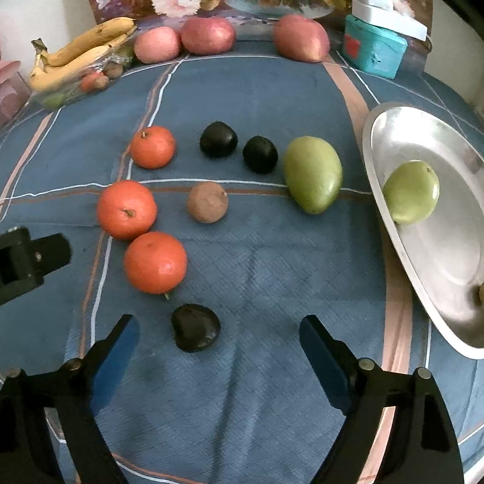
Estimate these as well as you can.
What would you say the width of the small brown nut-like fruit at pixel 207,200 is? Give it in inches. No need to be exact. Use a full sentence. The small brown nut-like fruit at pixel 207,200 measures 1 in across.
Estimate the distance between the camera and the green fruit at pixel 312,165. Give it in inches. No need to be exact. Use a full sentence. Looking through the camera, the green fruit at pixel 312,165 is about 5 in away.
